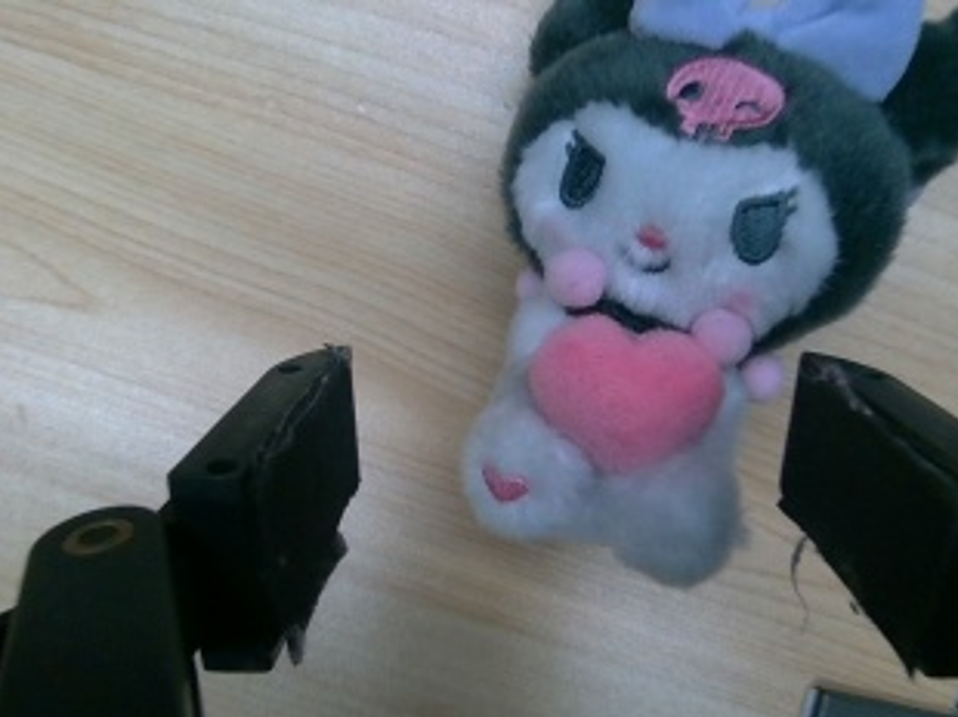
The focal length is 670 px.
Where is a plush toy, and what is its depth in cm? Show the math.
Position in the image: (681, 279)
Edges: (512, 129), (832, 318)
Span in the image = √((832 − 512)² + (318 − 129)²) = 372 px
True span ≈ 6.4 cm
Depth = focal length × true span / span in the image = 670 × 6.4 / 372 = 11.5 cm
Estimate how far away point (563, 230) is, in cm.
12.0
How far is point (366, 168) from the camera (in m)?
0.153
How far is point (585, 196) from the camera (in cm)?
11.7
